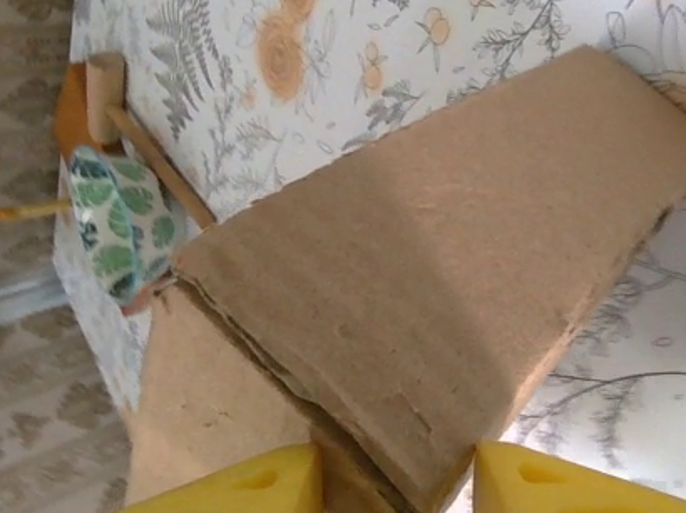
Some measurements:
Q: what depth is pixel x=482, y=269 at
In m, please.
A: Roughly 0.114 m.
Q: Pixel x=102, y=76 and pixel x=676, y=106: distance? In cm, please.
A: Roughly 44.3 cm.
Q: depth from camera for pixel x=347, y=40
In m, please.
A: Roughly 0.304 m.
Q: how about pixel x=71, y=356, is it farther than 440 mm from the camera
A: Yes.
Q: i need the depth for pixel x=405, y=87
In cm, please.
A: Roughly 28.1 cm.
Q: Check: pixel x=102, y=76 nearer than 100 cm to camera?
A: Yes.
